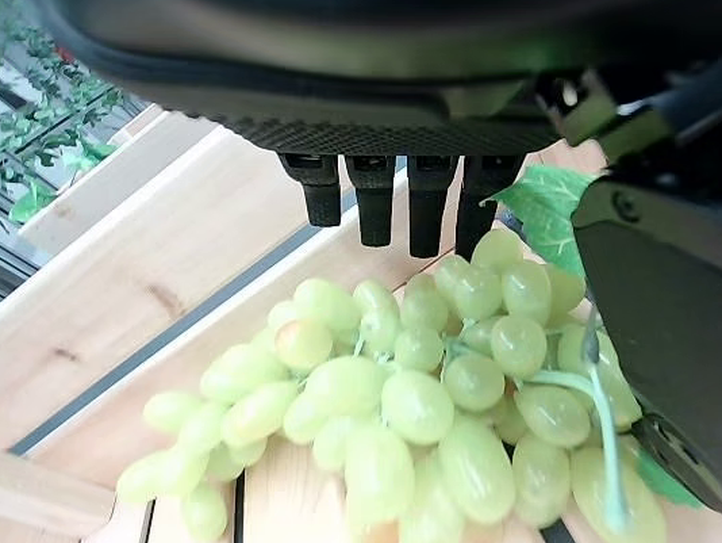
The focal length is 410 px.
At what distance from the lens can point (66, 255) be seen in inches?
8.12

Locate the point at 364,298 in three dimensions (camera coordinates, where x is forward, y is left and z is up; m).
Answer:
(0.175, -0.002, -0.012)

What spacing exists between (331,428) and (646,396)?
0.098 m

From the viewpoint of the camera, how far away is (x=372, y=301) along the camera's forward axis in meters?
0.172

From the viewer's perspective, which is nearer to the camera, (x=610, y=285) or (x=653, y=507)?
(x=610, y=285)

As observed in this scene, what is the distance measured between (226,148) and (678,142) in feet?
0.585

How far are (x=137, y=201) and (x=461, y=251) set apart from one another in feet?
0.489

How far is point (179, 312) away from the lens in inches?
8.85

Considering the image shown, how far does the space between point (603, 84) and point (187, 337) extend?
0.749 ft

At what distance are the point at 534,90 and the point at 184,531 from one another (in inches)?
10.29

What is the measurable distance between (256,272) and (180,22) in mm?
179

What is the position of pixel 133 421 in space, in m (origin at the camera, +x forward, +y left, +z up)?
(0.252, 0.133, -0.089)

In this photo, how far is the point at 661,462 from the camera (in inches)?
3.64

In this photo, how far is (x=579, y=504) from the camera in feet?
0.366

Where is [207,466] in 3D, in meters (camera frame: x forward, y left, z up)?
(0.204, 0.074, -0.095)

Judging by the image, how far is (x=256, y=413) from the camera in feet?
0.543

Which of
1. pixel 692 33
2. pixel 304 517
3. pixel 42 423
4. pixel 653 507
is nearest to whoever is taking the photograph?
pixel 692 33

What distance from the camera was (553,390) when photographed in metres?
0.115

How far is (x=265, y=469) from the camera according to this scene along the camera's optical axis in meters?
0.217

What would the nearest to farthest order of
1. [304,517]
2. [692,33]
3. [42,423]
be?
[692,33] → [304,517] → [42,423]

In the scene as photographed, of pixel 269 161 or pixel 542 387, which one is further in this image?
pixel 269 161

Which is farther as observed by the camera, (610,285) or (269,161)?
(269,161)

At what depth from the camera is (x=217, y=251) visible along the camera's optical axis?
21.3cm
